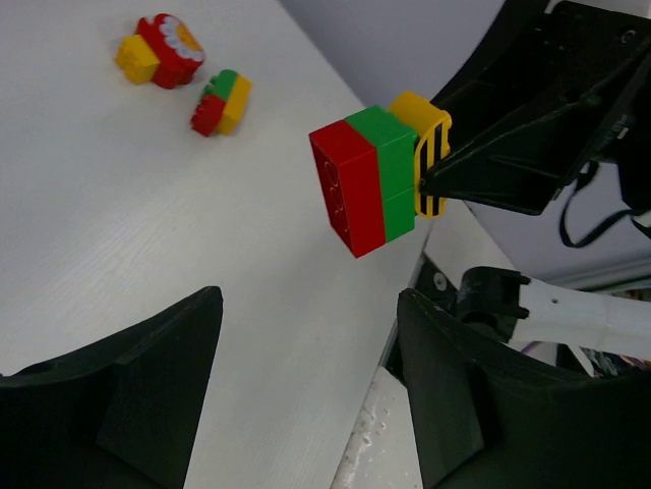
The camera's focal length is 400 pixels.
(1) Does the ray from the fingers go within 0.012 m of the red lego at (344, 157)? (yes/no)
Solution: no
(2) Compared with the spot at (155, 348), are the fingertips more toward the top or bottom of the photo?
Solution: top
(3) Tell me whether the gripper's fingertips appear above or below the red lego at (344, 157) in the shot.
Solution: below
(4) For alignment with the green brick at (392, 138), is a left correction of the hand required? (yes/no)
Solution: no
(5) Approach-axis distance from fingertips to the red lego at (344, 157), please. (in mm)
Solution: ~56 mm
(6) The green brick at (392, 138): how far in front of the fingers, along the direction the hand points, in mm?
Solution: ~65 mm
